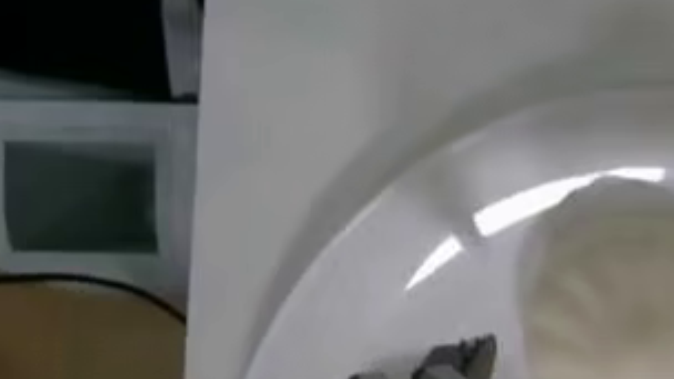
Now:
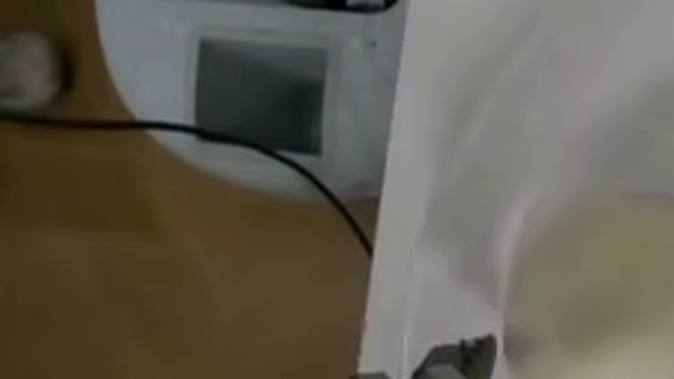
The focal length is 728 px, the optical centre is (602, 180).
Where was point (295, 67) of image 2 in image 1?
[120, 162]
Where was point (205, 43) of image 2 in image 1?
[10, 145]
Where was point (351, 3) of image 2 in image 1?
[176, 94]
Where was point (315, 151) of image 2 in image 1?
[151, 248]
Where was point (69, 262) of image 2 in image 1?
out of view
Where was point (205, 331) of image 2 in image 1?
out of view
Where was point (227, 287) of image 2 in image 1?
out of view
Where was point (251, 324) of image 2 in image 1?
out of view
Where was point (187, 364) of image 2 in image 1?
out of view
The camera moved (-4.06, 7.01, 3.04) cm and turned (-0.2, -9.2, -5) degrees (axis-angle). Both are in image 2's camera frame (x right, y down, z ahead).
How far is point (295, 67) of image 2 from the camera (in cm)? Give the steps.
Same point in image 1: (120, 162)
Lens distortion: small
Without the rotation = (120, 162) rotated by (0.2, 9.2, 5) degrees = (276, 128)
Shift in y = 128 - 67 = 61 px
Pixels from centre = 128 - 180 = -52 px
Depth = (focal length * move down - pixels from centre * move ahead) / shift = (728 * 7.01 - (-52) * 3.04) / 61 = (5103.28 - (-158.08)) / 61 = 5261.36 / 61 = 86.3 cm
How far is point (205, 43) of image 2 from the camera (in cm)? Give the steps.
Same point in image 1: (10, 145)
Lens distortion: too large to triangulate
Depth by eye: about 86.9 cm
